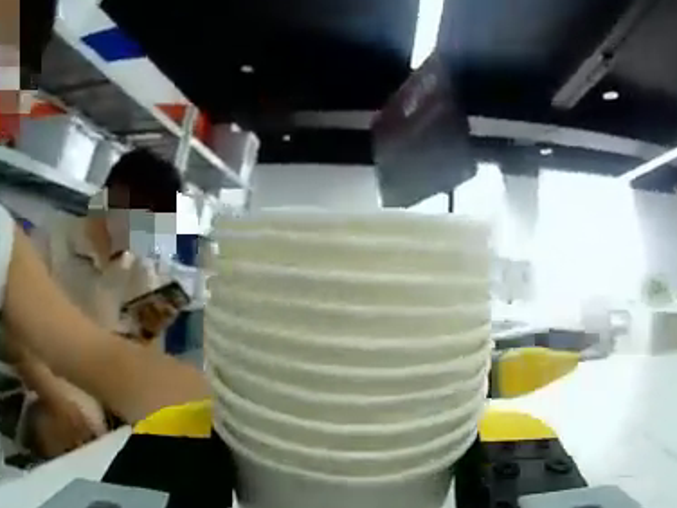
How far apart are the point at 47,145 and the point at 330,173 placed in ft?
13.562

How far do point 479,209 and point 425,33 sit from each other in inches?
119.08

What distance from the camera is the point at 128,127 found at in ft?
6.773

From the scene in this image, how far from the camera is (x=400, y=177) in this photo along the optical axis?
1150 millimetres

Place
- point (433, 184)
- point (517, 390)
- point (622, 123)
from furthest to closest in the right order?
point (622, 123) > point (433, 184) > point (517, 390)

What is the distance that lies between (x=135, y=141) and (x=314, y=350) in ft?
9.177

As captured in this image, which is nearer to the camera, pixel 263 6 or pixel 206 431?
pixel 206 431

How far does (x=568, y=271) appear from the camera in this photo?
4529 mm

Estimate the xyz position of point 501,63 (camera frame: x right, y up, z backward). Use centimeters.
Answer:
(152.0, 174.8, -300.3)

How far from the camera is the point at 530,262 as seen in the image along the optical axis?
4548 millimetres

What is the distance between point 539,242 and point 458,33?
310.6cm

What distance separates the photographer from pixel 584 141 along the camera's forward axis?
387.7cm

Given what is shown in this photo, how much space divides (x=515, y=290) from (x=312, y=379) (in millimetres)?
4916

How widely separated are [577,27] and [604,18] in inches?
10.65

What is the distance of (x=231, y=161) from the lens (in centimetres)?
350.8

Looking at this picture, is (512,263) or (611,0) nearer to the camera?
(611,0)

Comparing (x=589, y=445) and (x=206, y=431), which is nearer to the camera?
(x=206, y=431)

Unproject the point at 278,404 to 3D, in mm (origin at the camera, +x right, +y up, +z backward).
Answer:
(-12, -29, -69)

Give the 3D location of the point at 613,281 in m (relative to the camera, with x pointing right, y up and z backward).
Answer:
(3.892, -0.455, -4.408)

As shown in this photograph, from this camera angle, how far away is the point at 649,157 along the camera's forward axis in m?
3.881

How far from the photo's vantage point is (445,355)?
2.75 inches

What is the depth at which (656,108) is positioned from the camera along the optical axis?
2.954 m

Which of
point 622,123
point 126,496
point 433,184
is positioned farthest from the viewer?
point 622,123
